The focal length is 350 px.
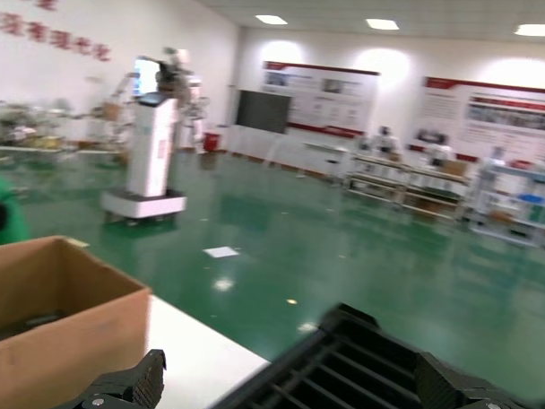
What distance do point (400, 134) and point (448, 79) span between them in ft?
3.795

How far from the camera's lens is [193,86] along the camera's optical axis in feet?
10.279

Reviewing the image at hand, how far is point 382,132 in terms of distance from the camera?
6.282 m

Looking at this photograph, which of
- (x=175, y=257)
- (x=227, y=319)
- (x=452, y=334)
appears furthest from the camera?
(x=175, y=257)

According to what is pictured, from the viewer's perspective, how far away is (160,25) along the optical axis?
6.347m

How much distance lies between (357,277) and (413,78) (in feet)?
15.330

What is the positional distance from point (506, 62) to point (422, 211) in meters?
2.686

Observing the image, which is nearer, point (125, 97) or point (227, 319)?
point (227, 319)

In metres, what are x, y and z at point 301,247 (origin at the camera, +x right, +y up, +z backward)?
(0.281, -0.414, -3.411)

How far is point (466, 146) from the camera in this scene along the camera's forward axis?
230.98 inches

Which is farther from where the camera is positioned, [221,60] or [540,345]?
[221,60]

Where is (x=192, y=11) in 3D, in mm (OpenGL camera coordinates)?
(-1540, 3705, -6723)

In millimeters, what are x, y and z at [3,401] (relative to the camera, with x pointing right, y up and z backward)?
(-270, -197, -343)

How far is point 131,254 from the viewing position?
8.598 ft

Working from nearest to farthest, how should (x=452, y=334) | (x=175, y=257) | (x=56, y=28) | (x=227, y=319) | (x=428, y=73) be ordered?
(x=227, y=319)
(x=452, y=334)
(x=175, y=257)
(x=56, y=28)
(x=428, y=73)

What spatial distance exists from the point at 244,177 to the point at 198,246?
10.695 ft

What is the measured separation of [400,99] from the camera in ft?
20.696

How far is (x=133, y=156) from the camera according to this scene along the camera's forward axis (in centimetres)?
315.2

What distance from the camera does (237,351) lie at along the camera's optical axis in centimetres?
64.0

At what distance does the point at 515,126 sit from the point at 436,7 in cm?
224.1

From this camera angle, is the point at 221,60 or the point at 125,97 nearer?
the point at 125,97

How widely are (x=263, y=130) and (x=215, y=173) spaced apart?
1702 mm

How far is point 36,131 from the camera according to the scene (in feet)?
16.918
